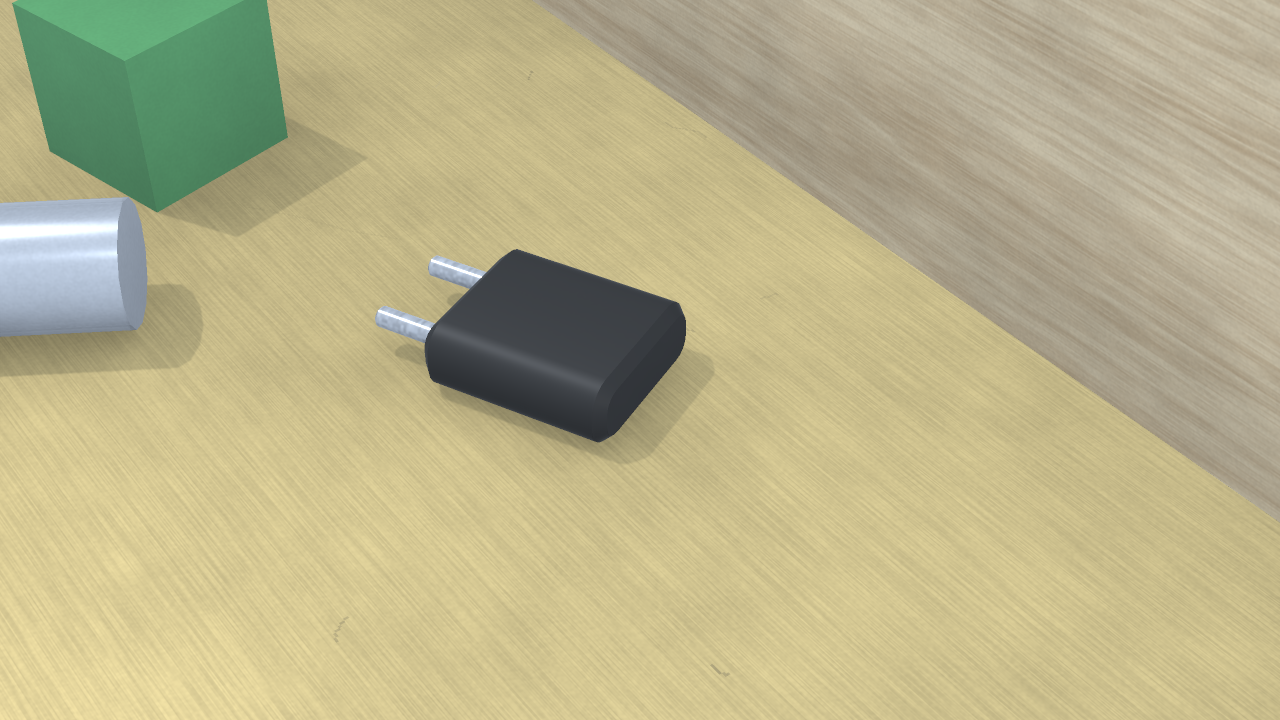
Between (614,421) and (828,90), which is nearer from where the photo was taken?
(614,421)

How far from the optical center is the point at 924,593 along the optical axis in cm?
32.6

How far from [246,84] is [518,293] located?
96 mm

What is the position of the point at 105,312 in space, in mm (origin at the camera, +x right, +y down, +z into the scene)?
(-106, -9, 370)

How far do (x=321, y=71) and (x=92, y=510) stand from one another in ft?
0.507

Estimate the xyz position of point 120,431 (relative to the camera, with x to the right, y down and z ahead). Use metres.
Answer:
(-0.100, 0.014, 0.359)

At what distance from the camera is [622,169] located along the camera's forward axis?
42.6 cm

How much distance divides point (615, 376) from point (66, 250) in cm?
11.1

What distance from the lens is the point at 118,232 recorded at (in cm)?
36.7

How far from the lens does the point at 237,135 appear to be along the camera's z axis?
42.4cm

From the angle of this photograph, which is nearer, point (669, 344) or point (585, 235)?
point (669, 344)

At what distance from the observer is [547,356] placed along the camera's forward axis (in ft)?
1.157

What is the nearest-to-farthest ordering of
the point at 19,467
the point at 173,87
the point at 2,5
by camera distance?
the point at 19,467 → the point at 173,87 → the point at 2,5

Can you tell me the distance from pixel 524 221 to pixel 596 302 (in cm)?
5.3

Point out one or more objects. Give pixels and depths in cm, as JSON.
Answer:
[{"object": "charger", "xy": [548, 341], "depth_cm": 35.6}]

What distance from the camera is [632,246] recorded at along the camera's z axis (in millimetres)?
404

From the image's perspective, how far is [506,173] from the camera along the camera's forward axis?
0.425m

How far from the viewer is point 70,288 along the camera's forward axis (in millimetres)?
366
